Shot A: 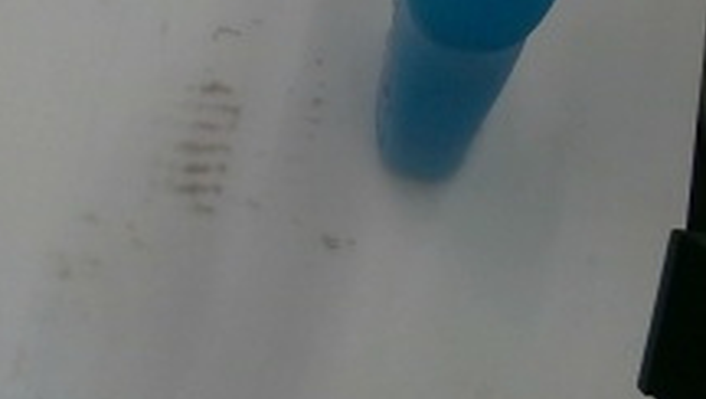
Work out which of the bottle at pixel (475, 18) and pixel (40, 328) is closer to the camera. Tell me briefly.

The bottle at pixel (475, 18), it seems.

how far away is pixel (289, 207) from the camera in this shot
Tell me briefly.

Depth: 36.1 centimeters.

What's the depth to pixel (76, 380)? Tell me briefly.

Maybe 33.5 centimeters.

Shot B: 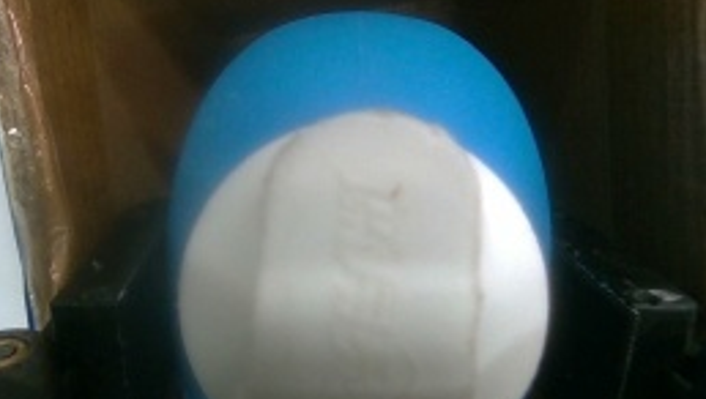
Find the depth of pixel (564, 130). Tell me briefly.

The camera is 13.7 centimeters from pixel (564, 130).

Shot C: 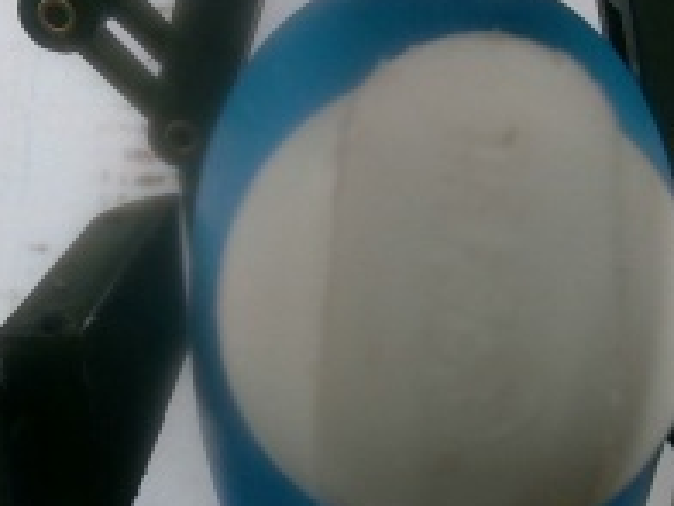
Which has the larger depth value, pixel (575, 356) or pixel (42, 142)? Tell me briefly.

Pixel (42, 142) is further away.

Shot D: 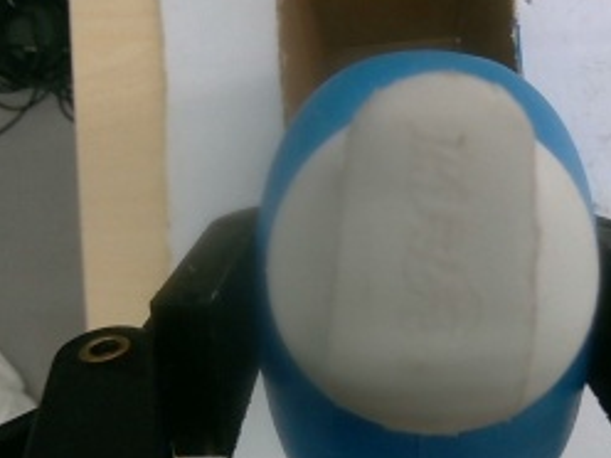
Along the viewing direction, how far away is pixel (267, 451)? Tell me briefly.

Its depth is about 38.3 centimeters.

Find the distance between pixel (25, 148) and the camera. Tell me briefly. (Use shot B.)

Somewhere near 7.7 centimeters.

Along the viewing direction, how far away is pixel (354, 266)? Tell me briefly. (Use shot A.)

The camera is 35.5 centimeters from pixel (354, 266).

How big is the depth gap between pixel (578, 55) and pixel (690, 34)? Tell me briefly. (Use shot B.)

Pixel (578, 55) is farther by 3.8 centimeters.

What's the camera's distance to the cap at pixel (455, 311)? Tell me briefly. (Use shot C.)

Its depth is about 4.8 centimeters.

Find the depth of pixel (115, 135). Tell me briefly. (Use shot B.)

Looks like 9.6 centimeters.

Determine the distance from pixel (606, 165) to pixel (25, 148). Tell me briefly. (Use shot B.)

They're about 8.8 centimeters apart.

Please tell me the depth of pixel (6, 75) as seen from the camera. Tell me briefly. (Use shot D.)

119.7 centimeters from the camera.

